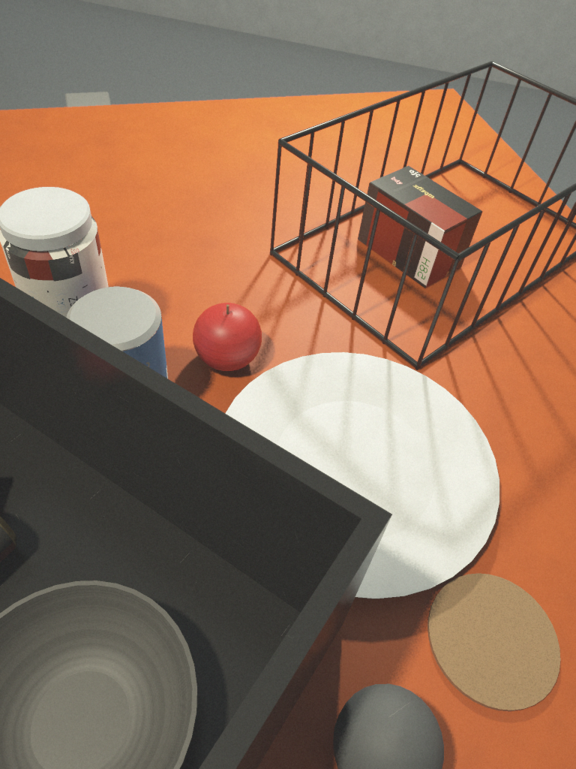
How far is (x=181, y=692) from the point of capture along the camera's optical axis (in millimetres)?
376

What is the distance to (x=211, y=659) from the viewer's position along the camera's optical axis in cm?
41.8

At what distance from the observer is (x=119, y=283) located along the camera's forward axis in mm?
663

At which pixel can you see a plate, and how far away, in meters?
(385, 457), 0.539 meters

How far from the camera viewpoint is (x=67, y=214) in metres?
0.488

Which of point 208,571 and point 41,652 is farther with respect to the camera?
point 208,571

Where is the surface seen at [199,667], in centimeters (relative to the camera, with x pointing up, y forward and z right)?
(-19.5, 41.5, -6.1)

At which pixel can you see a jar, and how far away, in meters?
(52, 246), 0.476 meters

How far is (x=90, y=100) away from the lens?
205.3cm

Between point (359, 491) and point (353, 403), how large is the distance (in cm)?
9.6

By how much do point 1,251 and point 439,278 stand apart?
50.4 cm

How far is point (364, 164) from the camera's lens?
0.869 metres

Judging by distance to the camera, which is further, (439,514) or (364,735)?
(439,514)

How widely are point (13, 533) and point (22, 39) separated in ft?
11.252

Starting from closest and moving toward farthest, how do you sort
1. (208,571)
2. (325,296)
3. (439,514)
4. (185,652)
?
(185,652) → (208,571) → (439,514) → (325,296)

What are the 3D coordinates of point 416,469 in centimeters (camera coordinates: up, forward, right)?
(-7.5, 53.3, 11.4)

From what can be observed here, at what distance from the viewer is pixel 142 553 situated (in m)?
0.463

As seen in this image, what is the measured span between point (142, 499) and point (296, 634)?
249mm

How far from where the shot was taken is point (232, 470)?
0.361m
